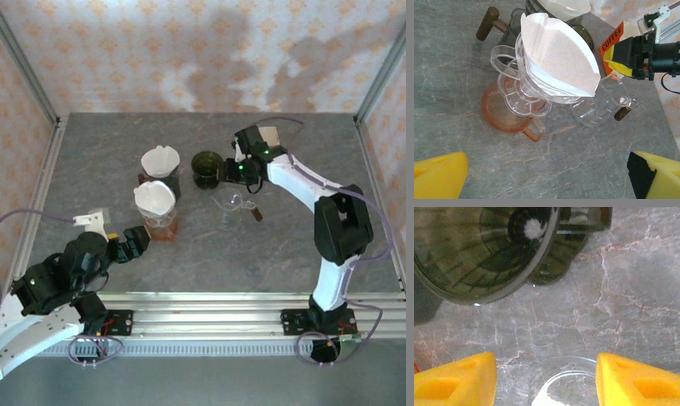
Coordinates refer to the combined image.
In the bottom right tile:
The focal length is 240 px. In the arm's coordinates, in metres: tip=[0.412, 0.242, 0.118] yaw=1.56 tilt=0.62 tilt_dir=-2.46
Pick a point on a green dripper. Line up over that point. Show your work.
Green dripper: pixel (478, 221)
Where the gripper would land: (599, 321)
Offset right in the image ≈ -0.076 m
Offset up in the image ≈ 0.074 m
Image right, in the arm's axes = (cos(yaw), sin(yaw)) = (cos(1.56), sin(1.56)) = (0.011, 1.000)
Image up, in the arm's axes = (-sin(yaw), cos(yaw)) = (-1.000, 0.011)
Move = offset right × image right + offset up × image up = -0.076 × (0.011, 1.000) + 0.074 × (-1.000, 0.011) = (-0.075, -0.075) m
Target = tip + move = (0.412, 0.242) + (-0.075, -0.075) = (0.337, 0.167) m
Length of the move = √((-0.075)² + (-0.075)²) = 0.106 m
Already lined up (within 0.02 m)? 0.106 ≥ 0.02, so no
